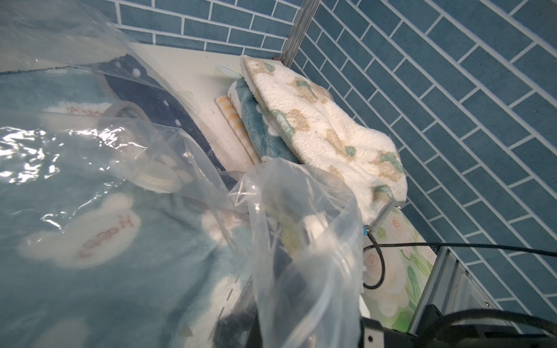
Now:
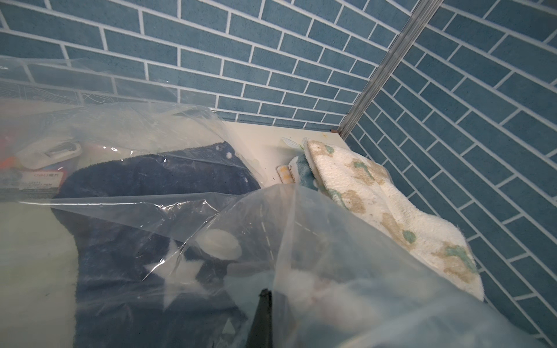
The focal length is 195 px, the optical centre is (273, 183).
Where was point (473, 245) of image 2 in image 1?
[400, 154]
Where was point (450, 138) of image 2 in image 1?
[384, 54]
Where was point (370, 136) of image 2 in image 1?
[313, 62]
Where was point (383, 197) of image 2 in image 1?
[326, 115]
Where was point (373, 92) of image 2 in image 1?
[313, 7]
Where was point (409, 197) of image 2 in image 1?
[350, 117]
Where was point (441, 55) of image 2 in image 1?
out of view
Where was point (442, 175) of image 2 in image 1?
[377, 95]
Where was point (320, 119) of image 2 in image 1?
[259, 44]
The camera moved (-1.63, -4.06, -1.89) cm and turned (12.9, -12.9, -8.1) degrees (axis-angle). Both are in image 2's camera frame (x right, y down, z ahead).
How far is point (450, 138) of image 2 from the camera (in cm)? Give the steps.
Match in image 1: (384, 54)
Lens distortion: small, but non-square pixels can throw off triangulation
Estimated depth ~ 47.9 cm
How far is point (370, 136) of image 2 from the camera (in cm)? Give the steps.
Match in image 1: (313, 62)
Lens distortion: small, but non-square pixels can throw off triangulation
Estimated depth ~ 66.0 cm
